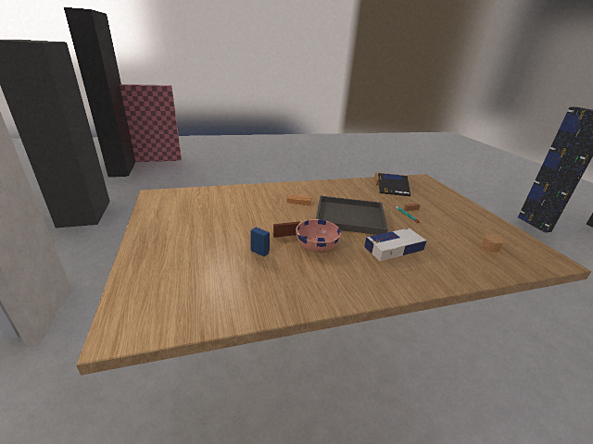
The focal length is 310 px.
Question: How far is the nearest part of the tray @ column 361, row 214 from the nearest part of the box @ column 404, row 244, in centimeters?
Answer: 2.7

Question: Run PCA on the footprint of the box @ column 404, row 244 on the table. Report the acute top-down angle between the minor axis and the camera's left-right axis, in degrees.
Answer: 64

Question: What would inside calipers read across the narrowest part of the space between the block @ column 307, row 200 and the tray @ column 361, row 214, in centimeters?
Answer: 2.8

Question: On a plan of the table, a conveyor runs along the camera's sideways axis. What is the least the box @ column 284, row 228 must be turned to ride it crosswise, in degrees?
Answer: 71

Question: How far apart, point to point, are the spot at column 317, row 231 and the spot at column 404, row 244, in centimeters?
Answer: 24.2

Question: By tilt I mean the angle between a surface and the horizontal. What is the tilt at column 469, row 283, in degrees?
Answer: 0

